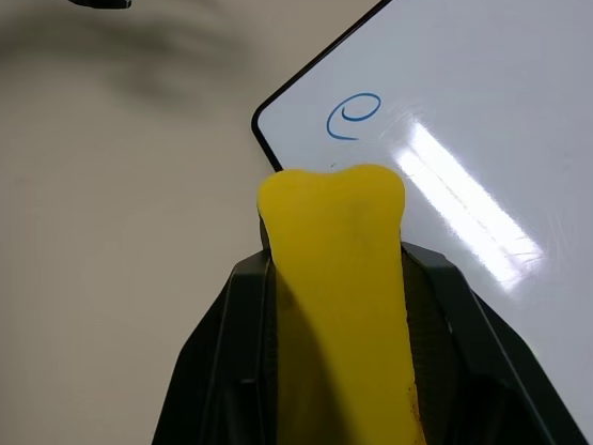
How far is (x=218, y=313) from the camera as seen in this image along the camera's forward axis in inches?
2.87

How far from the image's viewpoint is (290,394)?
84 millimetres

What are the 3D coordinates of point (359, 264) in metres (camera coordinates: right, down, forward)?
(0.014, 0.009, 0.092)

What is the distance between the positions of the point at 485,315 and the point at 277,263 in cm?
4.3

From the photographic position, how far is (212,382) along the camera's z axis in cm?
6.2

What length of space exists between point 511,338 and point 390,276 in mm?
29

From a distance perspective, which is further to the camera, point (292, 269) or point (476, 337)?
point (292, 269)

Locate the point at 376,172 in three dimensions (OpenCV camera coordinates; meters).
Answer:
(0.019, -0.012, 0.100)

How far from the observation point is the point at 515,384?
0.06 m

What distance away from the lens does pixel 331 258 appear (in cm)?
9.3

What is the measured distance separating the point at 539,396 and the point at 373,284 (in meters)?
0.04

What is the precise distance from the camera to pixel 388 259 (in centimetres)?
9.2

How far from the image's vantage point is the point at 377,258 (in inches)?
3.62

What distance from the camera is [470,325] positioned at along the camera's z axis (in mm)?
66

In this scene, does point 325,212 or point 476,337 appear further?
point 325,212

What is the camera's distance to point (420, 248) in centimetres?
9.5

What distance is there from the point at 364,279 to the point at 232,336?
0.114 feet

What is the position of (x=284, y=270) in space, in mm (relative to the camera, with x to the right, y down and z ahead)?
(-3, 10, 92)
